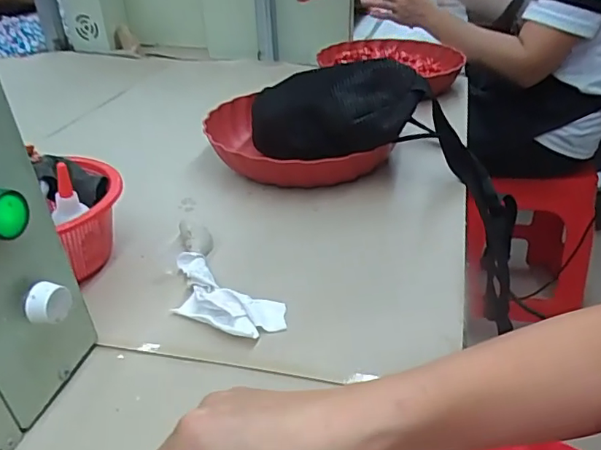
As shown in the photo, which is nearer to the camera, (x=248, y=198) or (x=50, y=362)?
(x=50, y=362)

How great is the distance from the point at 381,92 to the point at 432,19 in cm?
53.6

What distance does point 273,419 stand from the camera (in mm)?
249

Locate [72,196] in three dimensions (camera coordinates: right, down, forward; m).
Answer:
(-0.187, -0.023, 0.449)

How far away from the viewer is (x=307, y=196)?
592 millimetres

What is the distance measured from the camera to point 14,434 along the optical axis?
333mm

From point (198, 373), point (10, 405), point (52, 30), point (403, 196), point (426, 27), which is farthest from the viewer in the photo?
point (52, 30)

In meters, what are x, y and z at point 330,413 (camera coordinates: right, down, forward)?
(0.014, 0.090, 0.251)

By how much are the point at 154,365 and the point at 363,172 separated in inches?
12.47

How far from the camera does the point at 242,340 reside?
0.40 metres

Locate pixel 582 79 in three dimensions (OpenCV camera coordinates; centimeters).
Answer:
(52.9, -27.4, 97.0)

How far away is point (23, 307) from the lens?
33.1 centimetres

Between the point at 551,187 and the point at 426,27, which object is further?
the point at 551,187

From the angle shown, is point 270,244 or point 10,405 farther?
point 270,244

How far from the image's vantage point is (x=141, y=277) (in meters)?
0.48

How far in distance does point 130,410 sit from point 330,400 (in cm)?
16.6

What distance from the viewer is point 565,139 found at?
1022mm

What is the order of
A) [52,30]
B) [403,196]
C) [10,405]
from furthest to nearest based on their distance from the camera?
[52,30]
[403,196]
[10,405]

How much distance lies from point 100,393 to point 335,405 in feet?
0.64

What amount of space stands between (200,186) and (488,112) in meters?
0.74

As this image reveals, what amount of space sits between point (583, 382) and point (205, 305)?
274 mm

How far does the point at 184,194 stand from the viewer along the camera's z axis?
1.966 feet

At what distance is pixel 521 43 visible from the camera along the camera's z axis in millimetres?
946
